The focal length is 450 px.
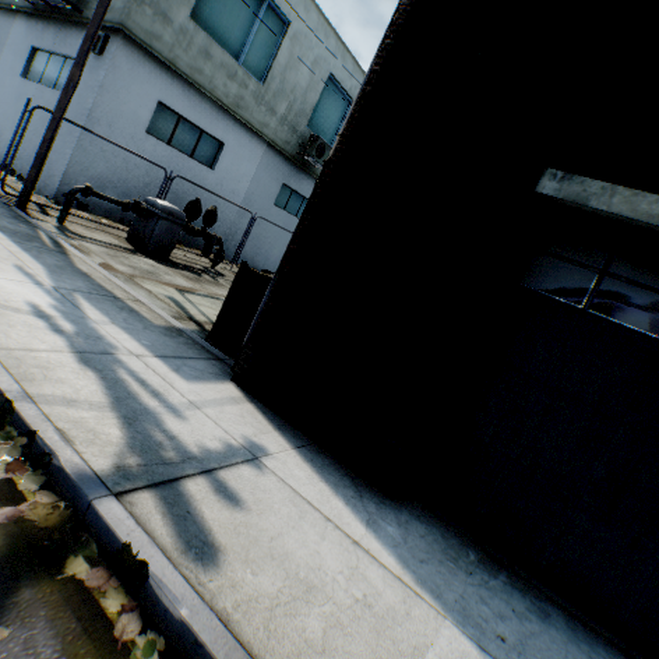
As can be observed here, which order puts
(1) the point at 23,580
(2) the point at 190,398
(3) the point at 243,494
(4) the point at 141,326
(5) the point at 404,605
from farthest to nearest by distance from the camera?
(4) the point at 141,326, (2) the point at 190,398, (3) the point at 243,494, (5) the point at 404,605, (1) the point at 23,580

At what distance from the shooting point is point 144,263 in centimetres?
975

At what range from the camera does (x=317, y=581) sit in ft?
9.14

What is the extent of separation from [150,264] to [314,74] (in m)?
10.1

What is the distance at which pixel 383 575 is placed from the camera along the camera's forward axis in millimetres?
3130

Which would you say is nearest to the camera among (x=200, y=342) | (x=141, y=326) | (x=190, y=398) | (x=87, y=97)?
(x=190, y=398)

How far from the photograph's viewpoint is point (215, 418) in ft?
13.8

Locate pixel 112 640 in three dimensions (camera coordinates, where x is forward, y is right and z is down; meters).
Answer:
(2.13, -0.98, 1.39)

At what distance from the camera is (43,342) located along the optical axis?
13.3 feet

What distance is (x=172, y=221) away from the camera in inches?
453

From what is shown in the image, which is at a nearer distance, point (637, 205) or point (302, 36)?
point (637, 205)

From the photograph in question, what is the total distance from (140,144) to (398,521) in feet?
43.1

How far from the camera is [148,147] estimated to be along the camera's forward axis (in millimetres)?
13200

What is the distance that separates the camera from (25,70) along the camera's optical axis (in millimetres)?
13579

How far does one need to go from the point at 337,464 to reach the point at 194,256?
39.4ft

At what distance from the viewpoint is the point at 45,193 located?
475 inches

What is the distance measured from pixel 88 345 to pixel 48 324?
0.48 m

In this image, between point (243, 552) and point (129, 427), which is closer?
point (243, 552)

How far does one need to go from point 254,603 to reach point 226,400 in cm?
249

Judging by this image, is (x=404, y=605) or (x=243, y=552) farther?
(x=404, y=605)

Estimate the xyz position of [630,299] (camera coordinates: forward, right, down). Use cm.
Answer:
(387, 261, -27)

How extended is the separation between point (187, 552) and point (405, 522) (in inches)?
81.5

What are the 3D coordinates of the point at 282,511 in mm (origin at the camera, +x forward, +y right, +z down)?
(3294, -337, 1282)
